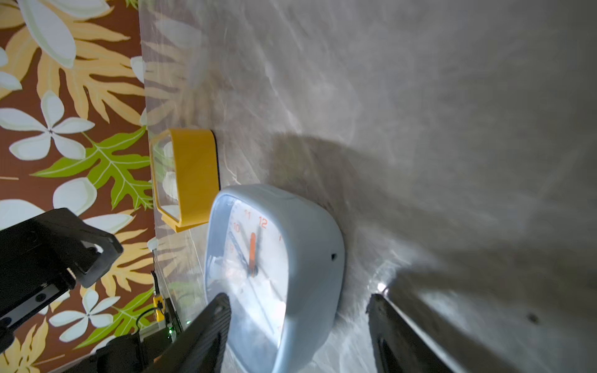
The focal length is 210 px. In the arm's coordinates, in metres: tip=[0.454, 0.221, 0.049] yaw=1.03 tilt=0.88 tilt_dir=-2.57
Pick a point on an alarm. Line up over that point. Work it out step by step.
Alarm: pixel (293, 266)
Spot straight below the gripper: (298, 305)
Gap right in the image ≈ -0.001 m
Gap up in the image ≈ 0.018 m
Image right, in the arm's axes = (cos(yaw), sin(yaw)) = (cos(1.03), sin(1.03)) = (0.515, 0.857)
Image up, in the arm's axes = (-sin(yaw), cos(yaw)) = (-0.857, 0.515)
Move = gap right · image right + gap up · image up = -0.001 · (0.515, 0.857) + 0.018 · (-0.857, 0.515) = (-0.016, 0.008) m
Goal = tip + move = (0.454, 0.221) + (-0.016, 0.008) = (0.438, 0.229) m
Length of the move = √((-0.016)² + 0.008²) = 0.018 m
Already lined up (within 0.02 m)? 0.018 < 0.02, so yes
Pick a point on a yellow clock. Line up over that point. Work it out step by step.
Yellow clock: pixel (183, 154)
Spot straight below the gripper: (298, 305)
Gap right in the image ≈ -0.165 m
Gap up in the image ≈ 0.064 m
Image right, in the arm's axes = (cos(yaw), sin(yaw)) = (cos(1.03), sin(1.03)) = (0.515, 0.857)
Image up, in the arm's axes = (-sin(yaw), cos(yaw)) = (-0.857, 0.515)
Move = gap right · image right + gap up · image up = -0.165 · (0.515, 0.857) + 0.064 · (-0.857, 0.515) = (-0.140, -0.108) m
Goal = tip + move = (0.454, 0.221) + (-0.140, -0.108) = (0.314, 0.113) m
Length of the move = √((-0.140)² + (-0.108)²) = 0.177 m
Already lined up (within 0.02 m)? 0.177 ≥ 0.02, so no
